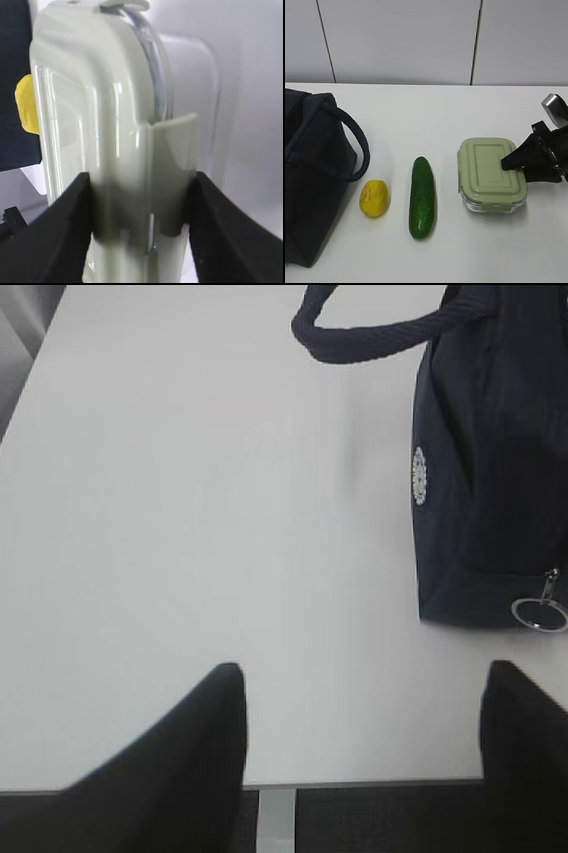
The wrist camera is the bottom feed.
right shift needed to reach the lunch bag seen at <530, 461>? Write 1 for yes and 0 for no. 1
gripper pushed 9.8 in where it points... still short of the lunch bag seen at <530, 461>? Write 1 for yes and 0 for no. 0
